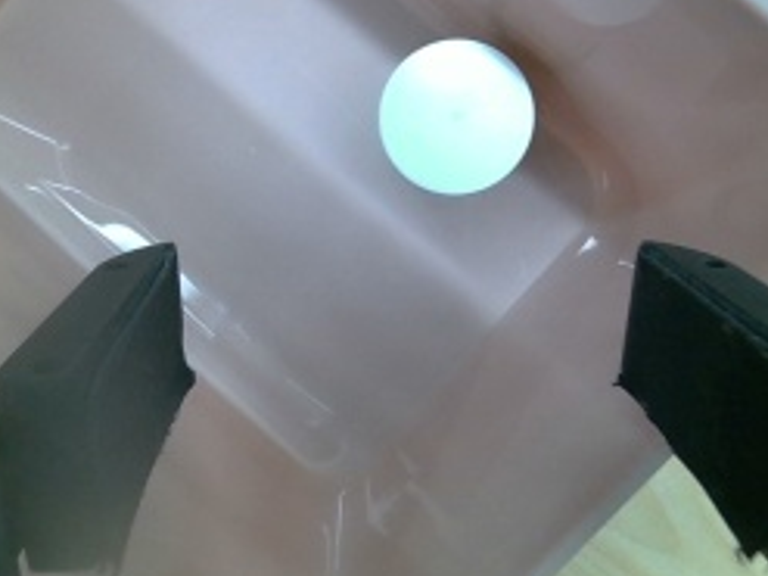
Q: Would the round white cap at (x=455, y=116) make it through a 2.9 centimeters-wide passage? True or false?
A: False.
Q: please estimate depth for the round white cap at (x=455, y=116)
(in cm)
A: That's 17.6 centimeters.
